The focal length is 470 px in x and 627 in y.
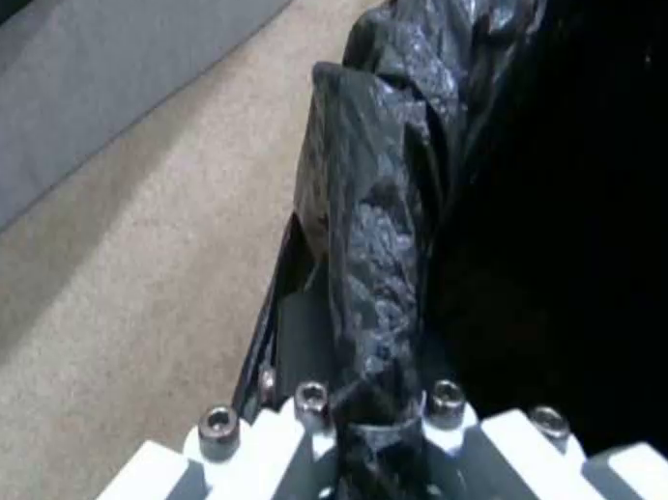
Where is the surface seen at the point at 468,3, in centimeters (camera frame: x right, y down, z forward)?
(3.6, -5.0, 13.3)

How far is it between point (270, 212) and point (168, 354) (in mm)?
180

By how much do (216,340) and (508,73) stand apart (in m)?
0.403

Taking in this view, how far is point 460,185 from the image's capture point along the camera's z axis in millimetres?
130

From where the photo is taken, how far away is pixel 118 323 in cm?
47.8

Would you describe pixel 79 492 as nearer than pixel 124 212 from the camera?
Yes

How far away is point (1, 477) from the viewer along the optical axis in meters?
0.392

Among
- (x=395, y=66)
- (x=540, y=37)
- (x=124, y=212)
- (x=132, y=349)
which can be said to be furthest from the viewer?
(x=124, y=212)

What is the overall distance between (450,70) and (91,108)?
530mm

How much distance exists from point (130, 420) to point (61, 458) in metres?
0.063

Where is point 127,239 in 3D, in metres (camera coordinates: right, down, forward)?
(-0.237, -0.009, 0.529)

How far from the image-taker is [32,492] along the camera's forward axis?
0.390 m

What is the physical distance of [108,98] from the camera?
0.559m

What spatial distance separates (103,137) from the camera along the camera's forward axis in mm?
579

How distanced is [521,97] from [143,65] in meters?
0.543

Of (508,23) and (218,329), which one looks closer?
(508,23)

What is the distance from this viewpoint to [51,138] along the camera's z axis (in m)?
0.514

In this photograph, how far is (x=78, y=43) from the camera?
49.7cm

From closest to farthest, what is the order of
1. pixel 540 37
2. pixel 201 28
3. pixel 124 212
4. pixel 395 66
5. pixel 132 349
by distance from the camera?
pixel 395 66, pixel 540 37, pixel 132 349, pixel 124 212, pixel 201 28

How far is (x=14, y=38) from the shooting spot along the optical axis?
0.436 m

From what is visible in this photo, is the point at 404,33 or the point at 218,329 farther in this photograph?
the point at 218,329

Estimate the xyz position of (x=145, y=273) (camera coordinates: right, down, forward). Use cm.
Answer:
(-20.8, 2.0, 51.0)

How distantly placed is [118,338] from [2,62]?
225mm
